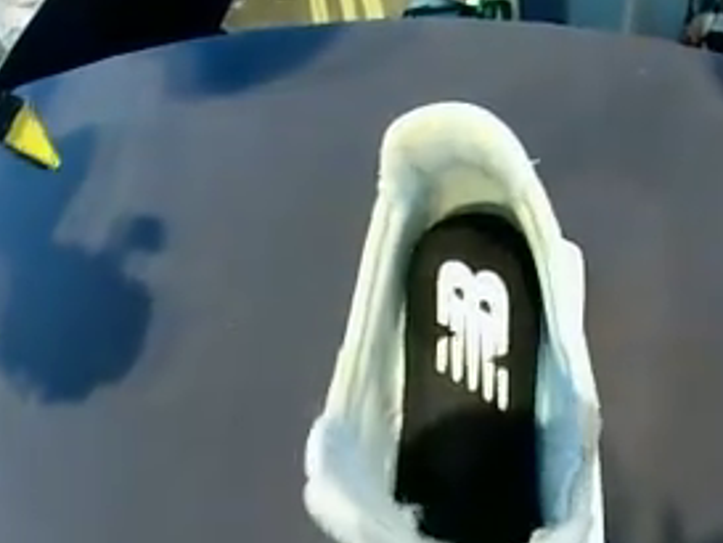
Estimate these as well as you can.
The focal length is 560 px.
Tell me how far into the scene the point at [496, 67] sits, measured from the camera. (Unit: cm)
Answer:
33.8 centimeters.
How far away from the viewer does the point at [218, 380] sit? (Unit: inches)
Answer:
11.9 inches.
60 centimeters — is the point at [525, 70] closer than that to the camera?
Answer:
Yep.
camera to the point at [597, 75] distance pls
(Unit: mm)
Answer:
315 millimeters.
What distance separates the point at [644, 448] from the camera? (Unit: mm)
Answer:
219 millimeters.
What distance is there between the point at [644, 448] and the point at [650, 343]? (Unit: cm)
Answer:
5.2 centimeters.
